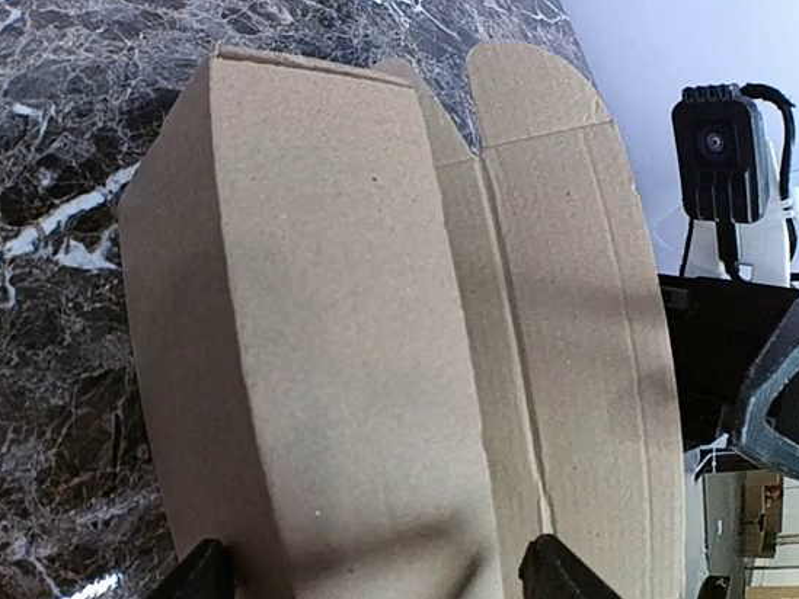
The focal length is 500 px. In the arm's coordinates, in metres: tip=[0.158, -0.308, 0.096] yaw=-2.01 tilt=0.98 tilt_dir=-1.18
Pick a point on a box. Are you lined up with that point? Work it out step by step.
Box: pixel (377, 310)
Spot straight below the gripper: (385, 565)
Offset right in the picture ~ -0.010 m
Offset up in the picture ~ 0.050 m
Picture right, in the arm's axes = (cos(yaw), sin(yaw)) = (cos(-2.01), sin(-2.01)) = (-0.425, -0.905)
Picture up, in the arm's axes = (-sin(yaw), cos(yaw)) = (0.905, -0.425)
Move = offset right * picture right + offset up * picture up = -0.010 * (-0.425, -0.905) + 0.050 * (0.905, -0.425) = (0.050, -0.012) m
New position = tip + move = (0.158, -0.308) + (0.050, -0.012) = (0.208, -0.320) m
Length of the move = sqrt(0.050**2 + (-0.012)**2) = 0.051 m
Lined up (within 0.02 m)? 0.051 >= 0.02, so no
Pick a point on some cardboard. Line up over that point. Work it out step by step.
Cardboard: pixel (300, 332)
Spot straight below the gripper: (385, 565)
Offset right in the picture ~ -0.025 m
Offset up in the picture ~ 0.046 m
Picture right, in the arm's axes = (cos(yaw), sin(yaw)) = (cos(-2.01), sin(-2.01)) = (-0.425, -0.905)
Picture up, in the arm's axes = (-sin(yaw), cos(yaw)) = (0.905, -0.425)
Move = offset right * picture right + offset up * picture up = -0.025 * (-0.425, -0.905) + 0.046 * (0.905, -0.425) = (0.052, 0.003) m
New position = tip + move = (0.158, -0.308) + (0.052, 0.003) = (0.210, -0.305) m
Length of the move = sqrt(0.052**2 + 0.003**2) = 0.052 m
Lined up to begin with (within 0.02 m)? 0.052 >= 0.02, so no
